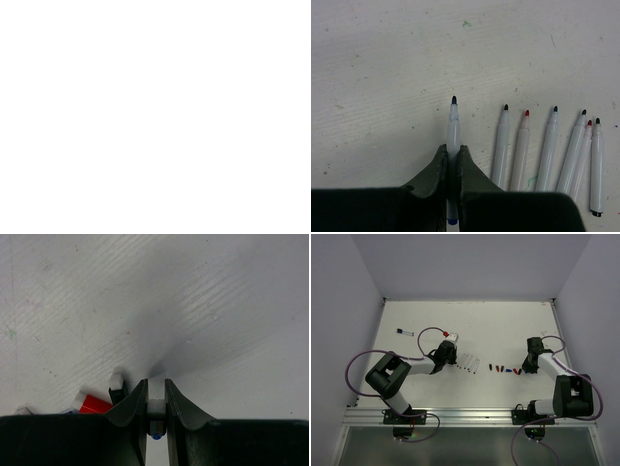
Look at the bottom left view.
<question>Depth reading at the small white-and-blue plastic cap at pixel [155, 407]?</question>
<answer>11.8 centimetres.</answer>
<question>Give the depth of the spot at pixel [24, 376] relative to the camera.</question>
<answer>15.5 centimetres.</answer>
<question>How far into the scene is the spot at pixel [196, 339], counting from the camera?</question>
<answer>14.2 centimetres.</answer>
<question>The spot at pixel [128, 400] or the spot at pixel [9, 279]: which one is farther away from the camera?</question>
<answer>The spot at pixel [9, 279].</answer>
<question>what depth is the spot at pixel [108, 263] at</question>
<answer>11.8 centimetres.</answer>
<question>Please give distance of the small white-and-blue plastic cap at pixel [155, 407] from the spot at pixel [85, 411].</question>
<answer>7.2 centimetres.</answer>
<question>depth of the spot at pixel [85, 411]</question>
<answer>15.6 centimetres.</answer>
<question>From the camera, how far is the spot at pixel [237, 350]?</question>
<answer>14.6 centimetres.</answer>
